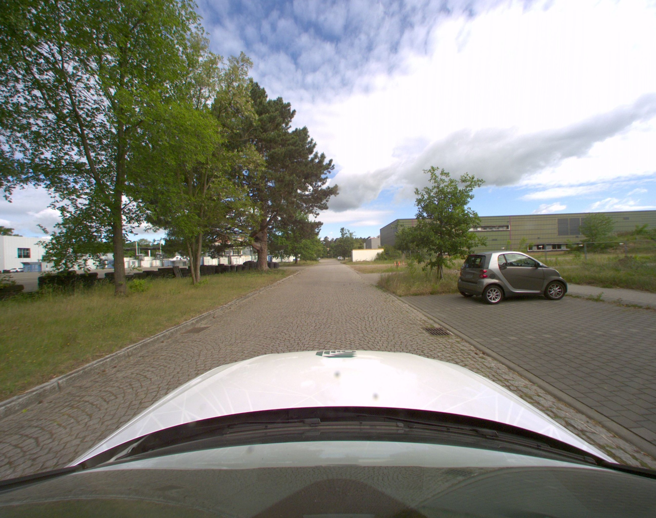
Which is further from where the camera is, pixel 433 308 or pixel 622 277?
pixel 622 277

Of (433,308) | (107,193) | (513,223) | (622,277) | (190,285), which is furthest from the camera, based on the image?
(513,223)

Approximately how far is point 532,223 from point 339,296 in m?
74.0

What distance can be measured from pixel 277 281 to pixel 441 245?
10.6 metres

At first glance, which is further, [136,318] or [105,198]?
[105,198]

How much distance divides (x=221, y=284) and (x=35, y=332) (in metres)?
8.29

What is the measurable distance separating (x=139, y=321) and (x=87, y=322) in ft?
3.53

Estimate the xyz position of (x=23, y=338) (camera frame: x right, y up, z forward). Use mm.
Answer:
(-5568, -1439, 4422)

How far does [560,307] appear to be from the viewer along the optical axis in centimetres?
638

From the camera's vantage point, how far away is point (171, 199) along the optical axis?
9570 mm

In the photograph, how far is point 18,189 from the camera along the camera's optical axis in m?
8.02

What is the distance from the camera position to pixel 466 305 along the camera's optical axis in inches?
288

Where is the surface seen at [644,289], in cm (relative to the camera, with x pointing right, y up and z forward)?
(978, -98, 769)

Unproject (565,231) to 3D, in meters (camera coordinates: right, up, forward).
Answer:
(59.48, 6.60, 62.79)

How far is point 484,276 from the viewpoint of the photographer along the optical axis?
7.40 m

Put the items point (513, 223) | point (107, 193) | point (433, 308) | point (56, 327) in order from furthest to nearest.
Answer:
point (513, 223), point (107, 193), point (433, 308), point (56, 327)

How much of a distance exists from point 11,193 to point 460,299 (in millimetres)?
15348

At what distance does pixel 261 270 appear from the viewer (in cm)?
2341

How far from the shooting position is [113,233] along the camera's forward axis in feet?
29.0

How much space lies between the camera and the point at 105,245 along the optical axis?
31.4 ft

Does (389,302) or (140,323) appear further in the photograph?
(389,302)

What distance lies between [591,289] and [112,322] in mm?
13771

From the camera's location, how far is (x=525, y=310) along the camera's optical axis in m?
6.29
